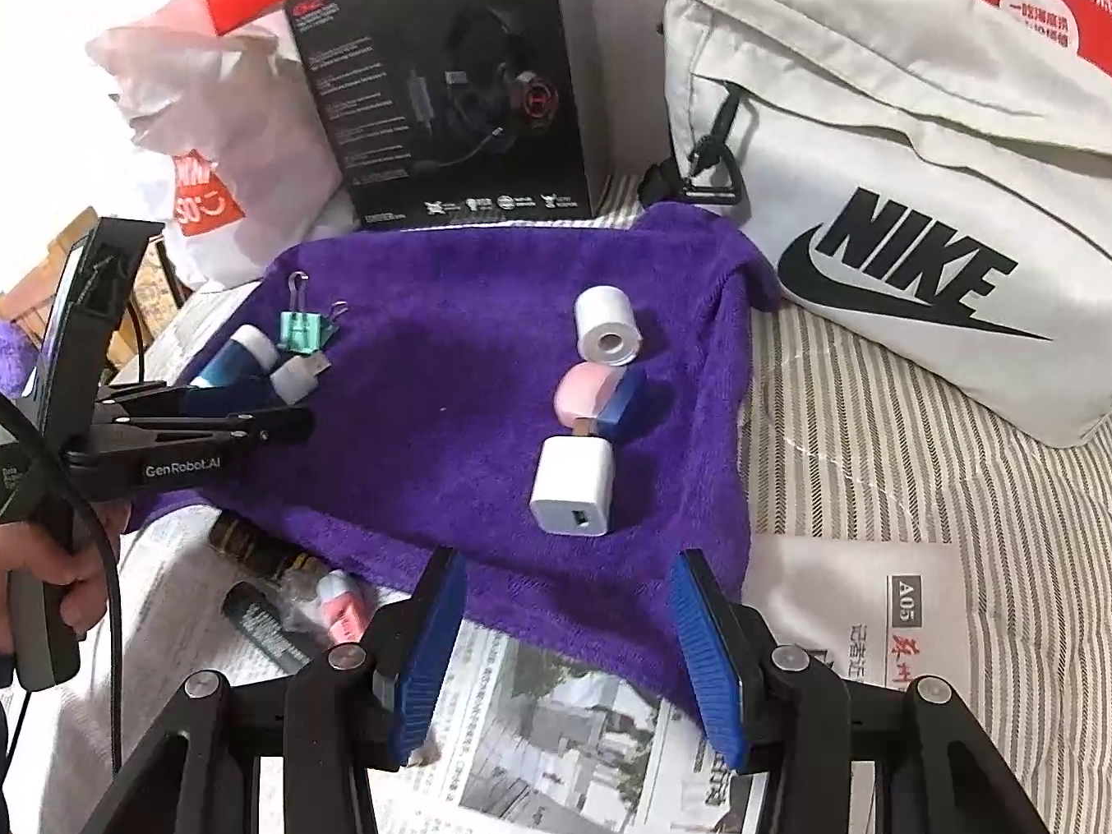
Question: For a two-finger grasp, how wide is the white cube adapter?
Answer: 2.8 cm

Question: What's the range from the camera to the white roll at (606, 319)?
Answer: 23.0 cm

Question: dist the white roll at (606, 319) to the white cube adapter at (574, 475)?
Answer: 8.5 cm

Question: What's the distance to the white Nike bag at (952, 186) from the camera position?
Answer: 15.0 cm

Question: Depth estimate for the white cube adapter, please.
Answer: 18.1 cm

